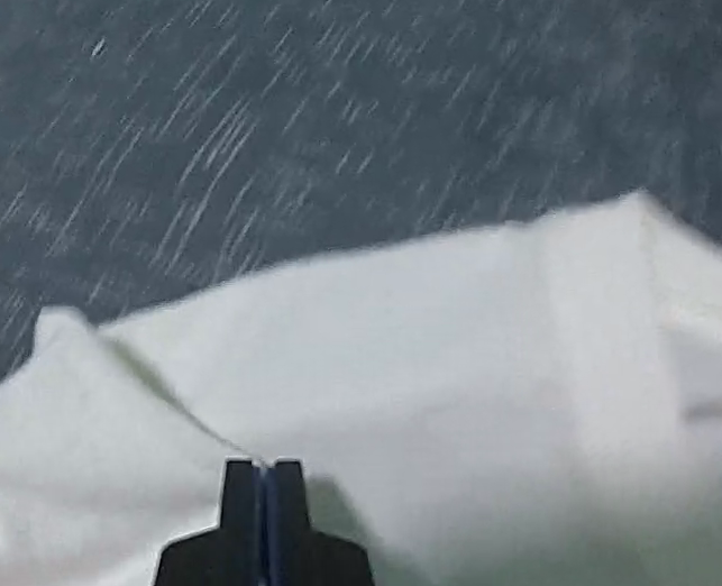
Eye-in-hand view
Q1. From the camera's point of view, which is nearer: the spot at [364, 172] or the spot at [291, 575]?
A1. spot at [291, 575]

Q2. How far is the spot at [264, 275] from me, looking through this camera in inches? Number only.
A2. 6.1

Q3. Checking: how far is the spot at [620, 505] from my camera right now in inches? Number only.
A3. 4.7

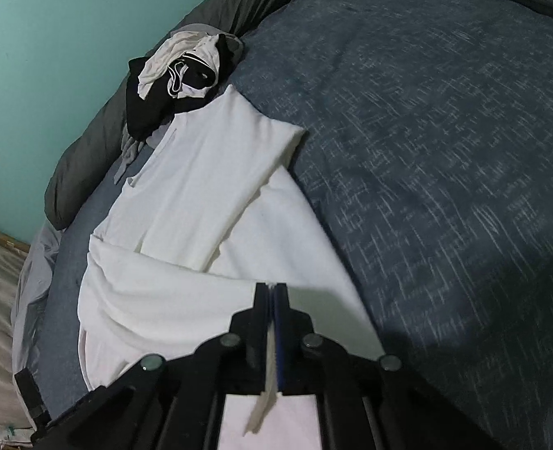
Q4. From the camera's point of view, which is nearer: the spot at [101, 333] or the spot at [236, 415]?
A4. spot at [236, 415]

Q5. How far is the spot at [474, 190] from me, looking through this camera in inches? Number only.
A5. 4.4

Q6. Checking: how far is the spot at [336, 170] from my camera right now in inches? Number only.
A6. 7.2

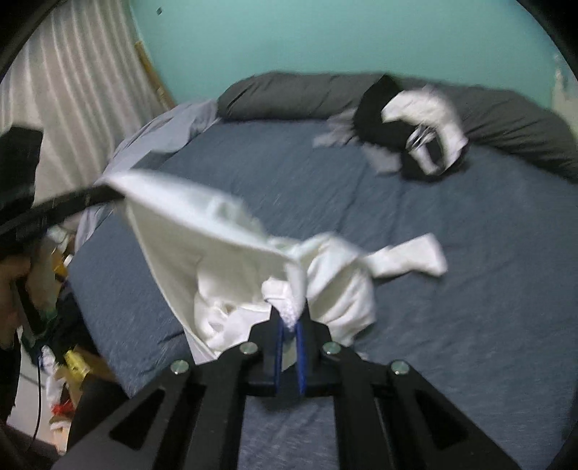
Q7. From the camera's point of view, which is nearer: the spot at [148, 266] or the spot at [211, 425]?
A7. spot at [211, 425]

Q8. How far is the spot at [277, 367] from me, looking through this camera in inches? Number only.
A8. 3.0

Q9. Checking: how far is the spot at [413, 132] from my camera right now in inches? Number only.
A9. 19.6

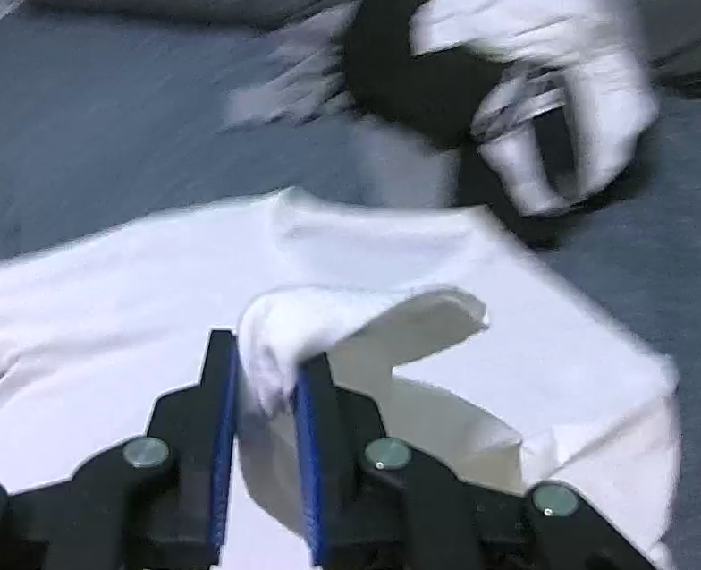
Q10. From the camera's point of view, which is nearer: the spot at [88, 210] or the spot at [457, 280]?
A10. spot at [457, 280]

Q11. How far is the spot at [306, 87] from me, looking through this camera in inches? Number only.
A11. 23.9

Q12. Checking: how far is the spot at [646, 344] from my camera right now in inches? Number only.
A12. 14.8

